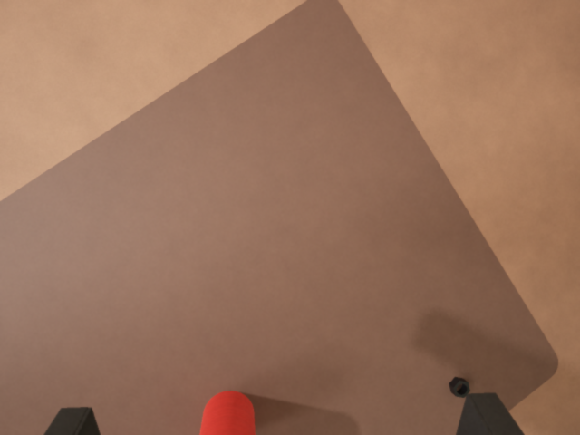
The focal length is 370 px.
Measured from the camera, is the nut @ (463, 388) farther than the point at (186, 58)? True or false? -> true
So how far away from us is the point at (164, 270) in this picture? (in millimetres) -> 262 millimetres, roughly.
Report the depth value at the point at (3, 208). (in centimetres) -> Depth: 24.6 centimetres.
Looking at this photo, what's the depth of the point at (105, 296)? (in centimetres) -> Close to 25.8 centimetres.
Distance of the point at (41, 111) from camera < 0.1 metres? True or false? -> false
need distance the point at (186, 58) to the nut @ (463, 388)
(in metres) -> Approximately 0.324 metres.
